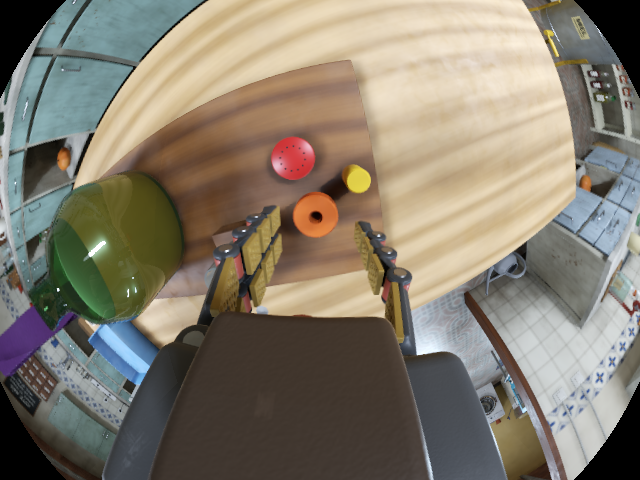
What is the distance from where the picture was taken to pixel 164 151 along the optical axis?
0.205m

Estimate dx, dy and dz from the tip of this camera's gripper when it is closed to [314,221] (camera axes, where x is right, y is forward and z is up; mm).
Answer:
(-3, 44, 18)

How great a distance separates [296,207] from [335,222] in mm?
42

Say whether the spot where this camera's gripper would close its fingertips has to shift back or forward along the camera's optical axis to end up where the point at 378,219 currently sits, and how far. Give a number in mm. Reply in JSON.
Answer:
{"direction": "forward", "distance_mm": 77}

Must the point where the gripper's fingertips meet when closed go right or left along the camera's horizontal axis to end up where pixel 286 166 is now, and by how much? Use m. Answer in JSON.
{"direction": "left", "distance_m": 0.032}

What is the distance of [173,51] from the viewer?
0.495 feet

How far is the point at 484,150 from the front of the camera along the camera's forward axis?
0.209 metres

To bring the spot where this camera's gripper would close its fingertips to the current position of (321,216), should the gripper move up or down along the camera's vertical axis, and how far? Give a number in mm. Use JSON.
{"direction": "up", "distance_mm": 23}

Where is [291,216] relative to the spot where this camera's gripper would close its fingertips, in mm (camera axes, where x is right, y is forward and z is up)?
(-31, 77, 27)

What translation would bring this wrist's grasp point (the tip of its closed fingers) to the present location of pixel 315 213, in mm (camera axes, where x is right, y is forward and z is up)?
(-3, 67, 29)

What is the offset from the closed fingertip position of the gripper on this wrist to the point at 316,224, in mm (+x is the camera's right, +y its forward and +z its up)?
(-1, 42, 15)

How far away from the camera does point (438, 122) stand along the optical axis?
0.201 m

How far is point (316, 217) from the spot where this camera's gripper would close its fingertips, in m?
0.060

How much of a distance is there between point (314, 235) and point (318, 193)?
0.141 feet

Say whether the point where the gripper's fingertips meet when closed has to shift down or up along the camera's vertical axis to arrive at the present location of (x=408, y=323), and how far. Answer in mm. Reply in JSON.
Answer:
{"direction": "down", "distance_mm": 35}

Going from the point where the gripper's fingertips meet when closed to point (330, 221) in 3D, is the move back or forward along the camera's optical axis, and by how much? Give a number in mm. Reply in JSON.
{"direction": "forward", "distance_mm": 41}

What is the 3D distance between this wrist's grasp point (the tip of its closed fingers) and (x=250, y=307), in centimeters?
7.6

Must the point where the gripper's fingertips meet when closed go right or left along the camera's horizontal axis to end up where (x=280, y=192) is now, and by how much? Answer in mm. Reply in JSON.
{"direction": "left", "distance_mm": 43}

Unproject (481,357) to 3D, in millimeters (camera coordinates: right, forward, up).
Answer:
(2228, 1980, -1621)

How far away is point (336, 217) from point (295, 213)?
0.041 m
